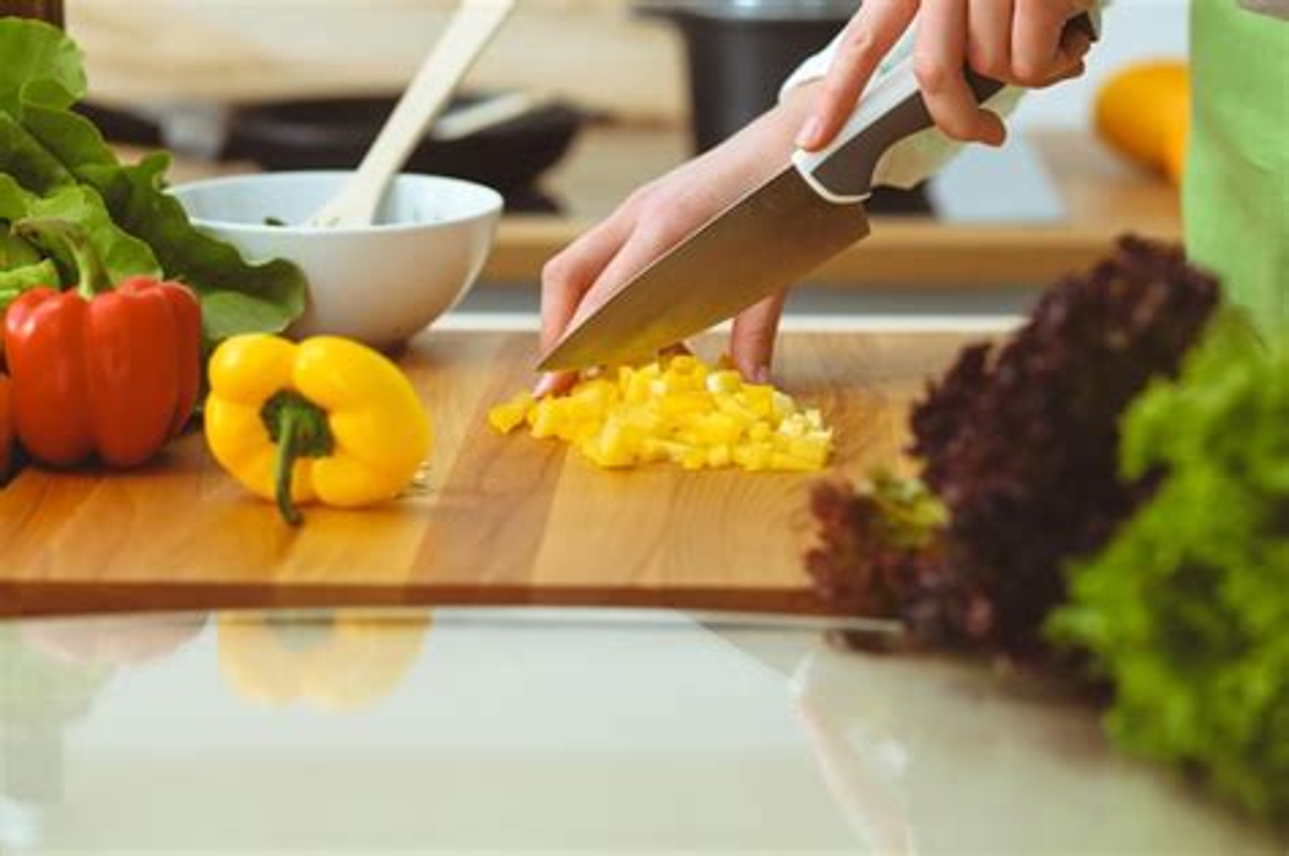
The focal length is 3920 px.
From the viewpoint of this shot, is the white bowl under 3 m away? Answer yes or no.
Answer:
Yes.
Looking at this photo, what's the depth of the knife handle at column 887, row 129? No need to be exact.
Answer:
Roughly 1.8 m.
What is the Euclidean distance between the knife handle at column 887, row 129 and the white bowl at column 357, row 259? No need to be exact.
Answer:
Roughly 0.3 m.
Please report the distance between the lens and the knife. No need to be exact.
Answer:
Roughly 1.8 m.
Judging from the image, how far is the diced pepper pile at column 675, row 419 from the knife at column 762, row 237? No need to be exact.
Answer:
Roughly 0.1 m.
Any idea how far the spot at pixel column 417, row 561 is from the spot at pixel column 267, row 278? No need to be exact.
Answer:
Roughly 0.3 m.
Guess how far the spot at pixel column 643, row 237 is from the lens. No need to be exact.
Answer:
Roughly 1.8 m.
